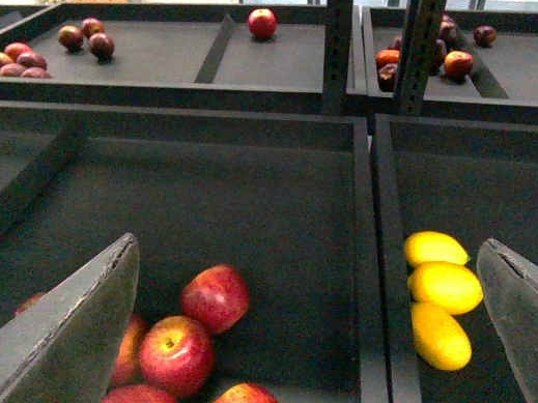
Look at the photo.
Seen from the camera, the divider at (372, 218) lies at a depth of 0.612 metres.
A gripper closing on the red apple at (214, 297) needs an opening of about 0.076 metres.
